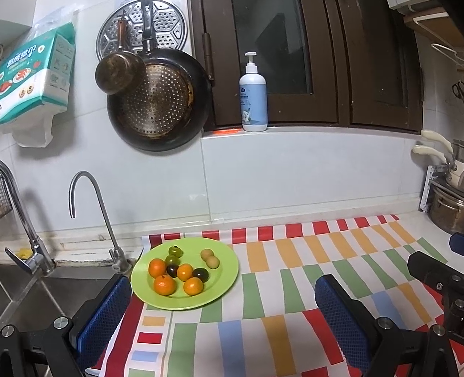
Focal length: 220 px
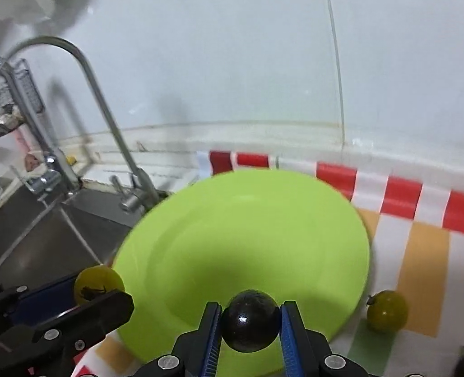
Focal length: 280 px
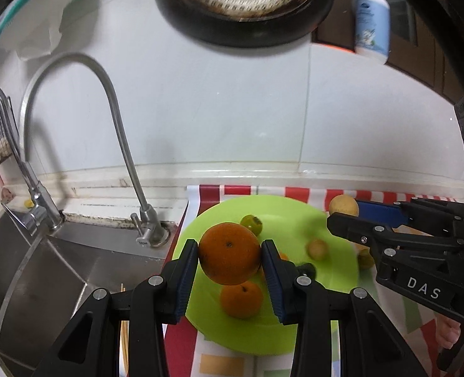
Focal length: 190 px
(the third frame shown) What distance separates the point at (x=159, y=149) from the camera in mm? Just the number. 295
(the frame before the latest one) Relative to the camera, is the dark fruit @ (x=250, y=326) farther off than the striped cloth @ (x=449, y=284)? No
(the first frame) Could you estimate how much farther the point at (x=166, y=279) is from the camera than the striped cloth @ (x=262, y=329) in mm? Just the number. 72
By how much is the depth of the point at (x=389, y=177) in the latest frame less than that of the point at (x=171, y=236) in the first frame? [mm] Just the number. 240
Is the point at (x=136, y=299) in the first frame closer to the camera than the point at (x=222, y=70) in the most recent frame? No
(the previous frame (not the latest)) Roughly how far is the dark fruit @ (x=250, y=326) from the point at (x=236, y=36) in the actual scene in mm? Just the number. 261
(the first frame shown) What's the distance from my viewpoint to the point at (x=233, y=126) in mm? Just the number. 548
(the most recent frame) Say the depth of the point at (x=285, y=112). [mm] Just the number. 251
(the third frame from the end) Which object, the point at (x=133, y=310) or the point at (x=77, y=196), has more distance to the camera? point at (x=77, y=196)
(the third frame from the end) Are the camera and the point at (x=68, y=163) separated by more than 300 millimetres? Yes
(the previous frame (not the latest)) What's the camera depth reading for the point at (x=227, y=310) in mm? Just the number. 110
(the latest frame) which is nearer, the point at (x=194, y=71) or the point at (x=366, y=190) point at (x=194, y=71)
